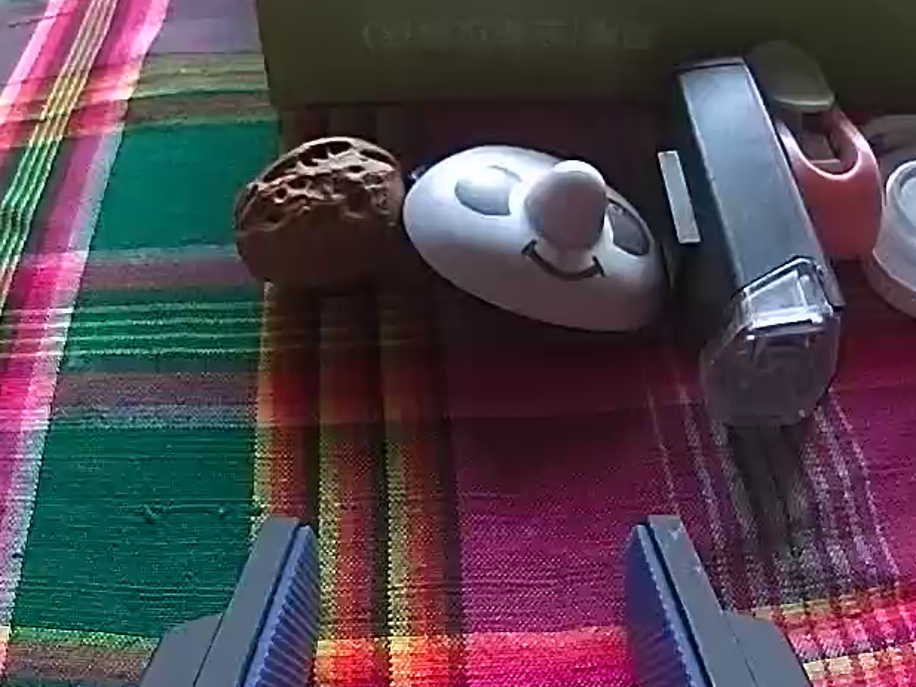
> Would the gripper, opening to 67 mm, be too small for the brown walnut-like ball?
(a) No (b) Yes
(a) No
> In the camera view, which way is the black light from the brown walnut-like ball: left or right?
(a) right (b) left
(a) right
